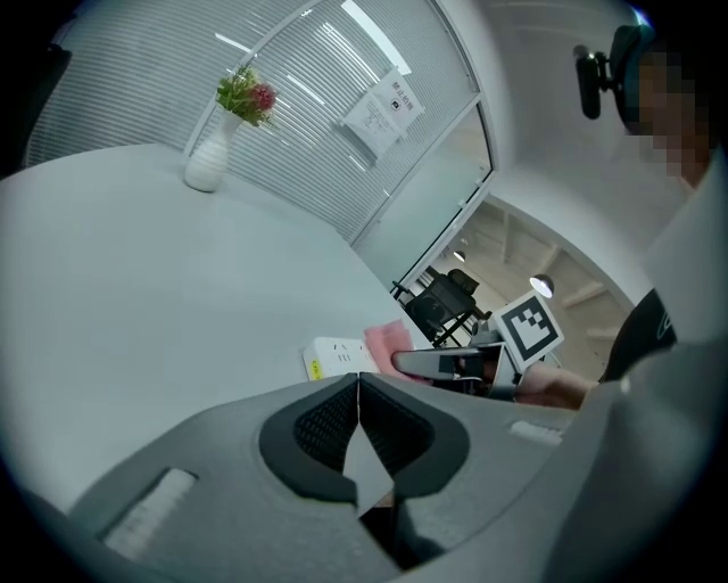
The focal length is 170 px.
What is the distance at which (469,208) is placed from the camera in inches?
65.50

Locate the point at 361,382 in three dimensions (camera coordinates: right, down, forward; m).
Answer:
(-0.001, 0.057, 0.099)

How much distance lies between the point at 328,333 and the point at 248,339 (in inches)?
4.46

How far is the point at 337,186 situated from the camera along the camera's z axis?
2.977 feet

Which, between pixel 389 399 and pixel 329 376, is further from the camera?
pixel 329 376

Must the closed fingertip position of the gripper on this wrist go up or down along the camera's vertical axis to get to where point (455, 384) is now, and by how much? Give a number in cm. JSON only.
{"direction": "down", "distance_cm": 6.3}

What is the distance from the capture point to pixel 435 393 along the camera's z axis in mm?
76

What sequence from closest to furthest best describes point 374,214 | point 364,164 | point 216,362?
point 216,362
point 364,164
point 374,214

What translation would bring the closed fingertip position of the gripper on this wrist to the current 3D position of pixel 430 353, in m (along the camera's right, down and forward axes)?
(0.068, 0.018, 0.071)

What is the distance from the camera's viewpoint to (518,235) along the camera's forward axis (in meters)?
3.169

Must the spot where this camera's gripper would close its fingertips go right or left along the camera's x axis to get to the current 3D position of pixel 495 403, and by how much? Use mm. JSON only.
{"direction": "right", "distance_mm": 52}

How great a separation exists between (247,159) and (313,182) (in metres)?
0.355

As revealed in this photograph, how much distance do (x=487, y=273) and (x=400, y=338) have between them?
5724mm

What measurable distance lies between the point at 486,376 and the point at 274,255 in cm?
38.2

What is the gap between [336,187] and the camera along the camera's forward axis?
2.980 ft

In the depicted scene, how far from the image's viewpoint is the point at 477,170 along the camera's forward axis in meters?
1.437

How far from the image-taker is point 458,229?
1809mm

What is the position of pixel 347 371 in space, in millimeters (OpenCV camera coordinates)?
(-17, 85, 168)

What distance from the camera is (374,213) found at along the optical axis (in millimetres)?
1171

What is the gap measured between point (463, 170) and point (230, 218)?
6.499 ft

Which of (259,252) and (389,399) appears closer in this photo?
(389,399)

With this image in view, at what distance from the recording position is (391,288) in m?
2.000

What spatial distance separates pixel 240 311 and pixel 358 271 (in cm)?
45.6

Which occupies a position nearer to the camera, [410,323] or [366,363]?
[366,363]

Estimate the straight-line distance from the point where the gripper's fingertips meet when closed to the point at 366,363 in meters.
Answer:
0.093

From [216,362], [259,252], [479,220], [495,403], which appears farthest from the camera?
[479,220]

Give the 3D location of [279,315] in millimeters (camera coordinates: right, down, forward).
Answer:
(-108, 33, 206)
